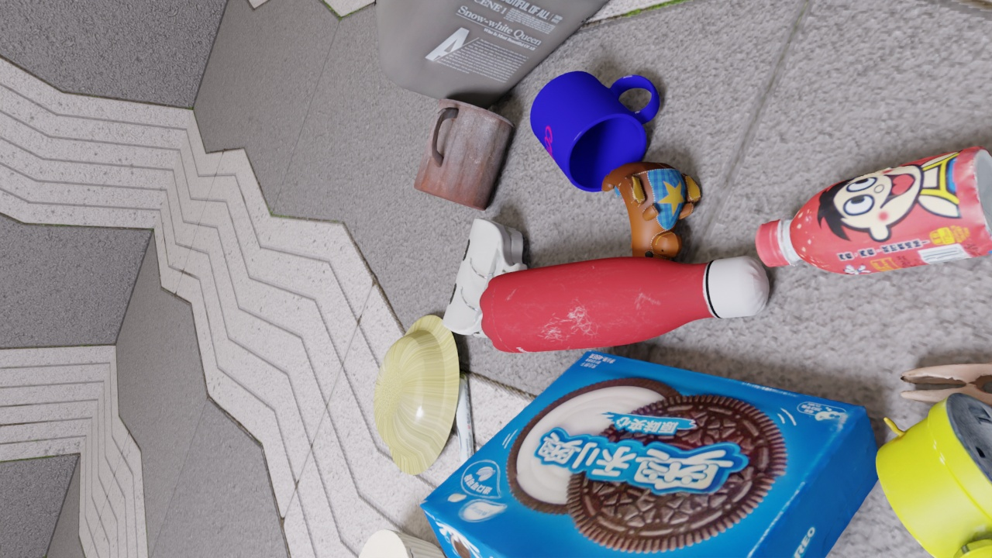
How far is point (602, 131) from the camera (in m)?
0.615
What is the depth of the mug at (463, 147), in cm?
79.2
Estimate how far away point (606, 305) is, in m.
0.538
